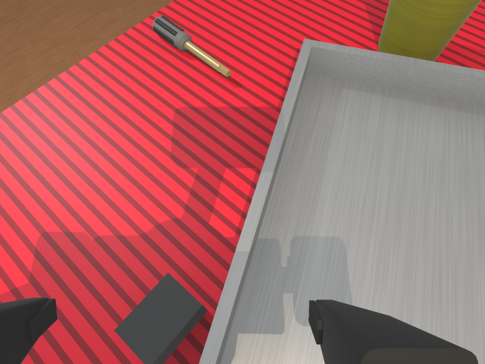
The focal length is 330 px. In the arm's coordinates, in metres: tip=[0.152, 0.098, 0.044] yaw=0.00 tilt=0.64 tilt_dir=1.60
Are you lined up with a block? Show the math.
Block: at (161, 321)
Where the gripper would land if lowered straight down: (202, 322)
Error right in the image ≈ -0.018 m
Error up in the image ≈ -0.001 m
Image right, in the arm's axes = (cos(yaw), sin(yaw)) = (cos(0.00), sin(0.00)) = (1.000, 0.000)
Image up, in the arm's axes = (-sin(yaw), cos(yaw)) = (0.000, 1.000)
Move = error right × image right + error up × image up = -0.018 × (1.000, 0.000) + (-0.001) × (0.000, 1.000) = (-0.018, -0.001) m
New position = tip + move = (0.152, 0.098) + (-0.018, -0.001) = (0.134, 0.097) m
Length of the move = √((-0.018)² + (-0.001)²) = 0.018 m
Lined up (within 0.02 m)? 0.018 < 0.02, so yes
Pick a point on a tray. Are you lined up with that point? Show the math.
Tray: at (362, 207)
Where the gripper would land if lowered straight down: (202, 322)
Error right in the image ≈ 0.107 m
Error up in the image ≈ 0.073 m
Image right, in the arm's axes = (cos(yaw), sin(yaw)) = (cos(0.00), sin(0.00)) = (1.000, 0.000)
Image up, in the arm's axes = (-sin(yaw), cos(yaw)) = (0.000, 1.000)
Move = error right × image right + error up × image up = 0.107 × (1.000, 0.000) + 0.073 × (0.000, 1.000) = (0.107, 0.073) m
New position = tip + move = (0.152, 0.098) + (0.107, 0.073) = (0.259, 0.171) m
Length of the move = √(0.107² + 0.073²) = 0.130 m
Lined up (within 0.02 m)? 0.130 ≥ 0.02, so no
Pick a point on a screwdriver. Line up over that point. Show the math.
Screwdriver: at (184, 42)
Where the gripper would land if lowered straight down: (202, 322)
Error right in the image ≈ -0.028 m
Error up in the image ≈ 0.234 m
Image right, in the arm's axes = (cos(yaw), sin(yaw)) = (cos(0.00), sin(0.00)) = (1.000, 0.000)
Image up, in the arm's axes = (-sin(yaw), cos(yaw)) = (0.000, 1.000)
Move = error right × image right + error up × image up = -0.028 × (1.000, 0.000) + 0.234 × (0.000, 1.000) = (-0.028, 0.234) m
New position = tip + move = (0.152, 0.098) + (-0.028, 0.234) = (0.124, 0.332) m
Length of the move = √((-0.028)² + 0.234²) = 0.236 m
Lined up before the move (within 0.02 m)? 0.236 ≥ 0.02, so no
